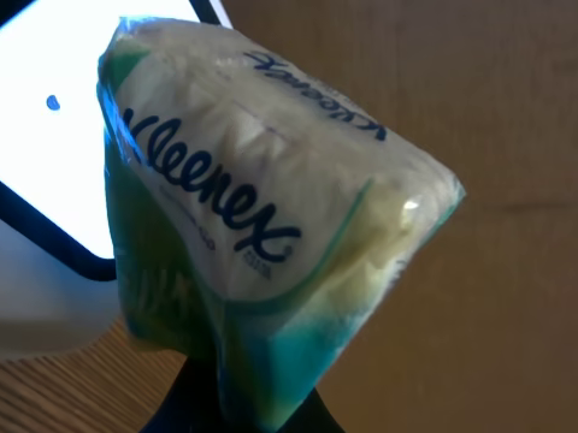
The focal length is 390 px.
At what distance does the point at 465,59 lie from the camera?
0.508 feet

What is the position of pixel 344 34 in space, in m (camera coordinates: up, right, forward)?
(0.072, 0.022, 0.157)

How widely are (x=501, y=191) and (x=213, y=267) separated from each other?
17.3 cm

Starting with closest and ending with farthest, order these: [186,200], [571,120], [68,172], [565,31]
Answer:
[186,200] < [68,172] < [565,31] < [571,120]

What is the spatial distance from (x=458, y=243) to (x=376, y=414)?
9.35 inches

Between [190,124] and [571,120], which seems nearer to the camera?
[190,124]

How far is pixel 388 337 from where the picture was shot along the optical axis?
0.290 metres

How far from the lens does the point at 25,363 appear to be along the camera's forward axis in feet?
0.464

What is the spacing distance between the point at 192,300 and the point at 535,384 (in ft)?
1.005

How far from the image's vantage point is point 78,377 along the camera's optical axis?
16.2 centimetres

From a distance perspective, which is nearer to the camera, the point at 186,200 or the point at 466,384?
the point at 186,200

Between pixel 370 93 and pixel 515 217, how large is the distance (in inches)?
3.73

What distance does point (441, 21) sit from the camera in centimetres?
14.7

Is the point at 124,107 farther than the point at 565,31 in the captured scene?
No

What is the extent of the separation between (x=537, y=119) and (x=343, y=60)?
0.080m

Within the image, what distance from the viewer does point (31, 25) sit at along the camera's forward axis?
7.9cm

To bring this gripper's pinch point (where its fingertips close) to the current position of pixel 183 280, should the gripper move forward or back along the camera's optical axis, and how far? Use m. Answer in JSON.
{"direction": "back", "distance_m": 0.028}

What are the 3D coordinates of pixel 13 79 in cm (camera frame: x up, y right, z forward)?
(2.9, -5.9, 7.7)

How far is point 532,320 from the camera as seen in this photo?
0.801ft

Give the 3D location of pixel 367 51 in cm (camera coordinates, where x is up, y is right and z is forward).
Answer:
(6.6, 3.1, 16.0)

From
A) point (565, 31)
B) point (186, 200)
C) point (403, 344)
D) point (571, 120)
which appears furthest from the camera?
point (403, 344)

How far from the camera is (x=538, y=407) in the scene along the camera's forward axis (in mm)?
307

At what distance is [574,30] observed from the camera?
5.62 inches

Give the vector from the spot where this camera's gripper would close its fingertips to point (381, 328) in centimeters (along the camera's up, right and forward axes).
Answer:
(-4.5, 7.4, 19.1)

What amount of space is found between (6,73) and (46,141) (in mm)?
16

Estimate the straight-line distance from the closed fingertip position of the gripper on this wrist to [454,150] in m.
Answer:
0.135

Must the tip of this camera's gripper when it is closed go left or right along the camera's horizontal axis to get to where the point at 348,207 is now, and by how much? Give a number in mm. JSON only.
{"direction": "right", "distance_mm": 18}
